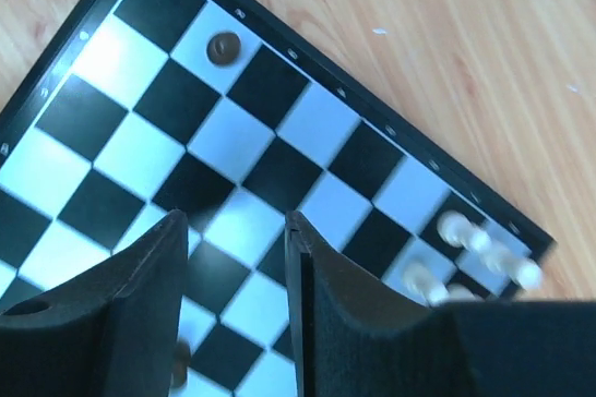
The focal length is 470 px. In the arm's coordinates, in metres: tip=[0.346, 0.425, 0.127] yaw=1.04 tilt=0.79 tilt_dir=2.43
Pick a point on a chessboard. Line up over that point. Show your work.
Chessboard: at (182, 110)
Going straight down, the gripper lands at: (212, 184)
Gap right in the picture ≈ -0.014 m
Gap up in the picture ≈ 0.036 m
Picture right, in the arm's axes = (cos(yaw), sin(yaw)) = (cos(1.04), sin(1.04)) = (0.506, 0.862)
Picture up, in the arm's axes = (-sin(yaw), cos(yaw)) = (-0.862, 0.506)
Move = gap right · picture right + gap up · picture up = -0.014 · (0.506, 0.862) + 0.036 · (-0.862, 0.506) = (-0.038, 0.006) m
New position = tip + move = (0.346, 0.425) + (-0.038, 0.006) = (0.308, 0.431) m
Distance to move = √((-0.038)² + 0.006²) = 0.038 m
Lined up before moving (within 0.02 m)? 0.038 ≥ 0.02, so no
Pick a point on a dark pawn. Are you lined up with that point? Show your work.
Dark pawn: at (225, 45)
Going straight down, the gripper lands at: (212, 184)
Gap right in the picture ≈ 0.005 m
Gap up in the picture ≈ 0.066 m
Picture right, in the arm's axes = (cos(yaw), sin(yaw)) = (cos(1.04), sin(1.04)) = (0.506, 0.862)
Picture up, in the arm's axes = (-sin(yaw), cos(yaw)) = (-0.862, 0.506)
Move = gap right · picture right + gap up · picture up = 0.005 · (0.506, 0.862) + 0.066 · (-0.862, 0.506) = (-0.054, 0.038) m
New position = tip + move = (0.346, 0.425) + (-0.054, 0.038) = (0.292, 0.463) m
Distance to move = √((-0.054)² + 0.038²) = 0.066 m
Lined up (within 0.02 m)? 0.066 ≥ 0.02, so no
